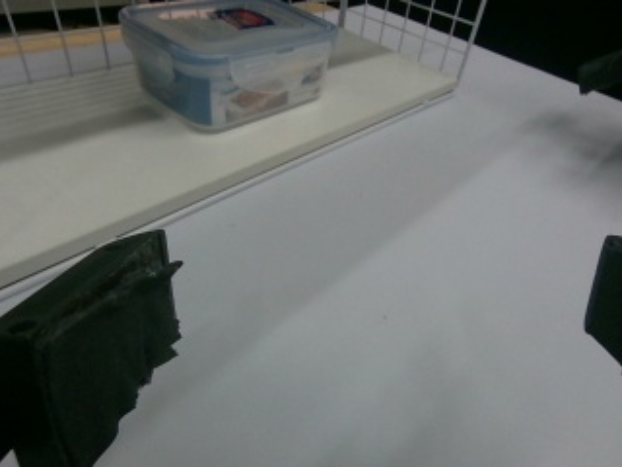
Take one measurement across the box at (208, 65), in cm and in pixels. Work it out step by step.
Physical size ≈ 12.0 cm
Edges: (139, 70), (327, 59)
Apparent size = √((327 − 139)² + (70 − 59)²) = 188 px
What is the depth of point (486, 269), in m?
0.228
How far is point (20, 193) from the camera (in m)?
0.197
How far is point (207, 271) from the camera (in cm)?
19.8
